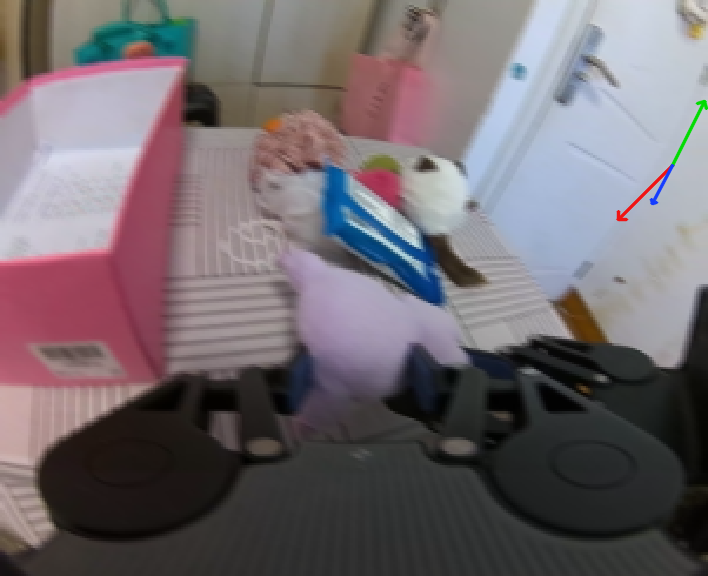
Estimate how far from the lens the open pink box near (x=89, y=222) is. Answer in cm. about 21.6 centimetres
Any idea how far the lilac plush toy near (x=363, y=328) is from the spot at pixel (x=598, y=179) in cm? about 106.0 centimetres
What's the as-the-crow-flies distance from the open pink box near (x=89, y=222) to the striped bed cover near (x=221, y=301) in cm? about 15.5 centimetres
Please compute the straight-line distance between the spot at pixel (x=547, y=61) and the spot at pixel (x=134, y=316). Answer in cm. about 76.9 centimetres
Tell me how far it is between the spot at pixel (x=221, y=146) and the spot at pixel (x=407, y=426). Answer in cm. about 35.4 centimetres
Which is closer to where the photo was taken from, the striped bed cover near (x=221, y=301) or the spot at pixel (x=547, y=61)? the striped bed cover near (x=221, y=301)
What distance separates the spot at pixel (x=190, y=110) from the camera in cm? about 71.2 centimetres
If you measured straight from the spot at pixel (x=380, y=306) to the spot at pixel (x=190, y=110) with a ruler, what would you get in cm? about 84.1 centimetres
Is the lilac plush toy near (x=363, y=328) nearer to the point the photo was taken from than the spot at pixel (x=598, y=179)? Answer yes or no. yes
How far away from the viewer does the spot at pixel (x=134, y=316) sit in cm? about 11.6 centimetres
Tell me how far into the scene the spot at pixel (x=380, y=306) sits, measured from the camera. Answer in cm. about 15.7 centimetres
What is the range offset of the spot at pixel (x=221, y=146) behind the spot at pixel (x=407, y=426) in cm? about 15.9 centimetres
